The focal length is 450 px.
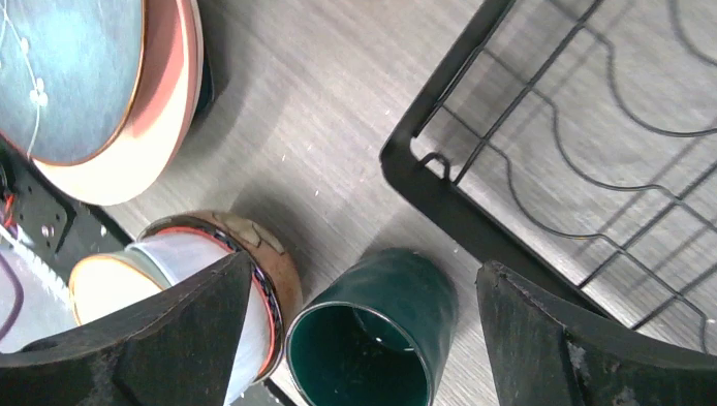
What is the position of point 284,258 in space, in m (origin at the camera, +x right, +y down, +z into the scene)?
(-0.049, 0.038, 0.302)

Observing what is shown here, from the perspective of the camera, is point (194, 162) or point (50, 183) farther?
point (50, 183)

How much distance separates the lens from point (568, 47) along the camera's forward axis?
229mm

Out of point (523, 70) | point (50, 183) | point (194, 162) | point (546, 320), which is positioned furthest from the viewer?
point (50, 183)

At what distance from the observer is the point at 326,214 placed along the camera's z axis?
0.321 metres

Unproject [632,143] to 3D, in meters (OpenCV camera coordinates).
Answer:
(0.144, -0.031, 0.230)

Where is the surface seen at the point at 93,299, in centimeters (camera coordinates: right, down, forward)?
(-16.2, 5.9, 27.4)

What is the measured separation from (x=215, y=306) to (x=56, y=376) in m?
0.059

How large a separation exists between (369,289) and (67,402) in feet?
0.625

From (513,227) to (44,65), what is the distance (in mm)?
329

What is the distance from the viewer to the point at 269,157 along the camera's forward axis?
0.326 m

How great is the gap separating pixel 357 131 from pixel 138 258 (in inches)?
5.91

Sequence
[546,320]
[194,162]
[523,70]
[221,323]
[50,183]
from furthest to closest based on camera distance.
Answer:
[50,183] > [194,162] > [523,70] > [221,323] > [546,320]

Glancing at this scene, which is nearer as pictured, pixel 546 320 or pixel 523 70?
pixel 546 320

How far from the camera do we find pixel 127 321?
0.088 m

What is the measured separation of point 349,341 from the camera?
304 millimetres

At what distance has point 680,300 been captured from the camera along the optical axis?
0.793 ft

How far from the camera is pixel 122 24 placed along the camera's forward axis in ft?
0.826

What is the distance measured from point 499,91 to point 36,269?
1.662ft

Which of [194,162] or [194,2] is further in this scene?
[194,162]

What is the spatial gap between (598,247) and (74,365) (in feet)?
0.852

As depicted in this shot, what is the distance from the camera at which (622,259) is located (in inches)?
9.76

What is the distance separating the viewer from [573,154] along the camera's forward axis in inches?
9.56
